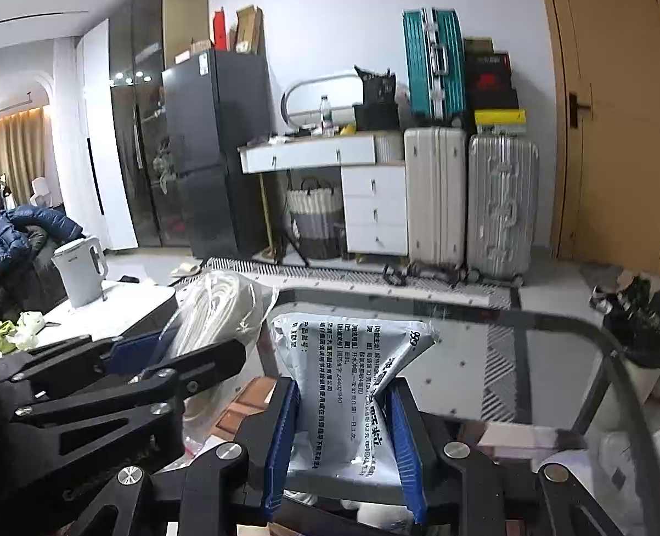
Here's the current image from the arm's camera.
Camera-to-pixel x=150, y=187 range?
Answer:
7.9 ft.
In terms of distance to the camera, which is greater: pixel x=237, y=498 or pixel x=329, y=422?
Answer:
Pixel x=329, y=422.
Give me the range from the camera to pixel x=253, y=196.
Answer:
7.1 ft.
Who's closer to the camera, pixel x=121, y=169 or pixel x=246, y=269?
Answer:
Pixel x=246, y=269.
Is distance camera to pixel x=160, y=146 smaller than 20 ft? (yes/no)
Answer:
Yes.
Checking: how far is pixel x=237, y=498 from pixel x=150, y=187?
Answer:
9.3 ft.
